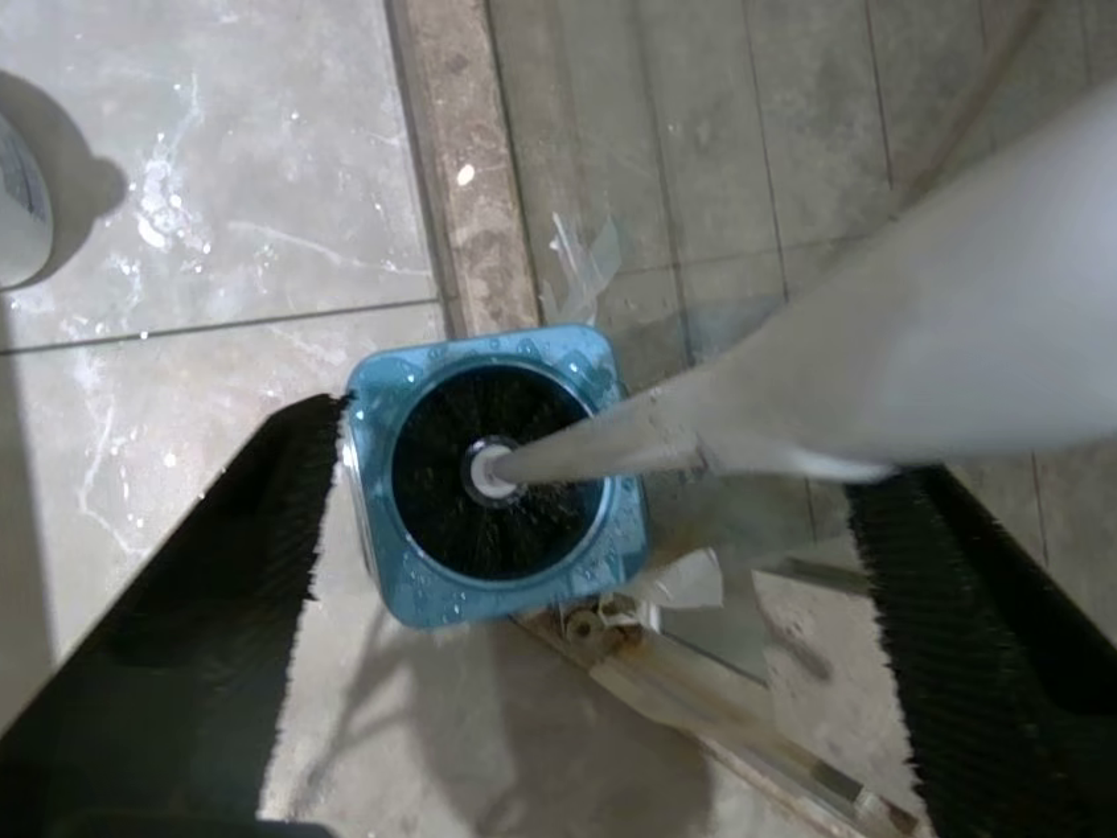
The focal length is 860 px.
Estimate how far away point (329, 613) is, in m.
0.464
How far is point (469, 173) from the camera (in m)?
0.435
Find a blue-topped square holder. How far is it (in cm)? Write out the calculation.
Position in the image: (475, 557)
Edge pixels: (468, 338), (518, 613)
Size in the image = √((518 - 468)² + (613 - 338)²) = 280 px
Actual size ≈ 10.0 cm
Depth = focal length × actual size / size in the image = 860 × 10.0 / 280 = 30.7 cm
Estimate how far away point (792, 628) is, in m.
0.241
